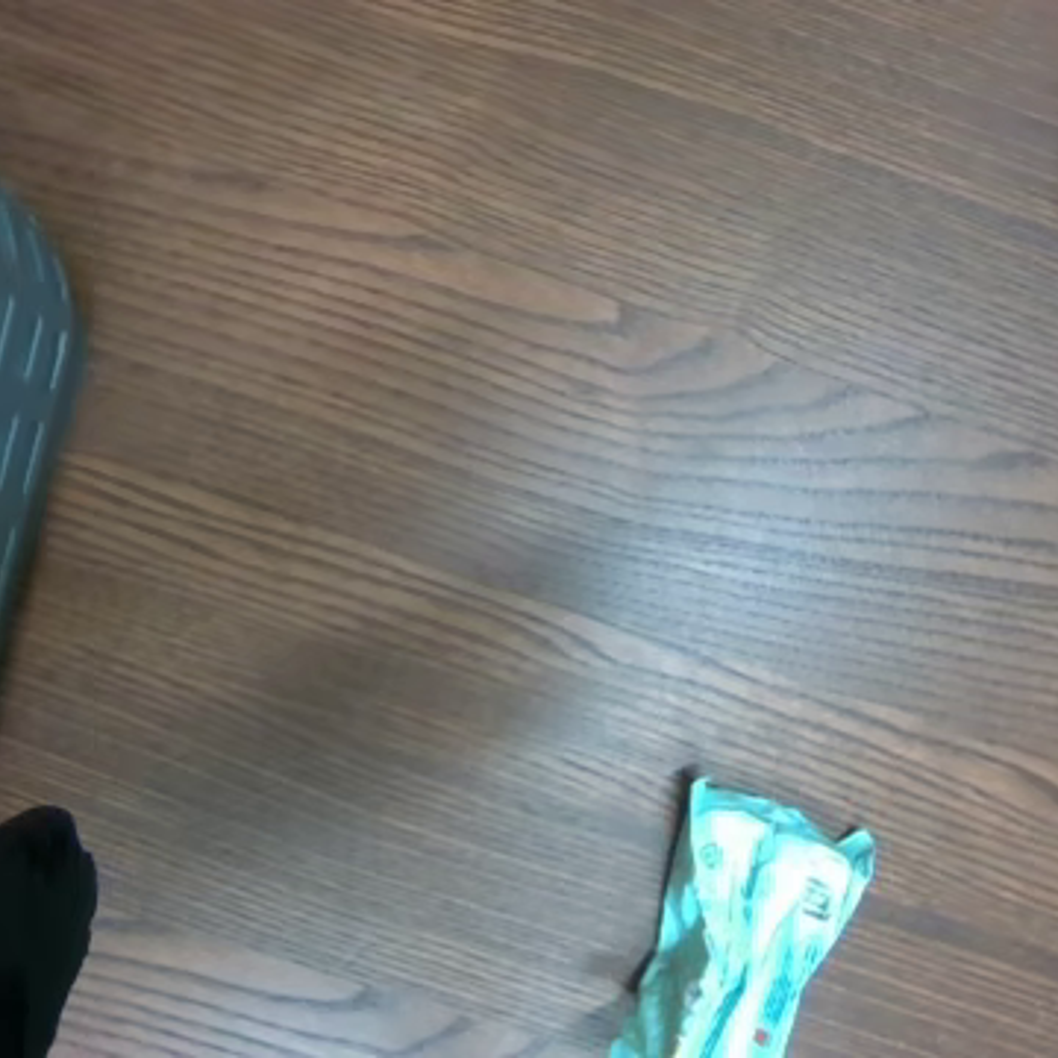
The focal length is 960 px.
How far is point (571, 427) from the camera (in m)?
0.377
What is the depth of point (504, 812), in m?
0.372
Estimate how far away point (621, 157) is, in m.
0.381
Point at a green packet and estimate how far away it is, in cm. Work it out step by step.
Location: (771, 883)
Opposite edges: (663, 919), (815, 966)
Size in pixels = sqrt((815 - 663)^2 + (966 - 919)^2) = 159 px
Real size ≈ 5.7 cm
Distance = focal length * real size / size in pixels = 960 * 5.7 / 159 = 34.4 cm
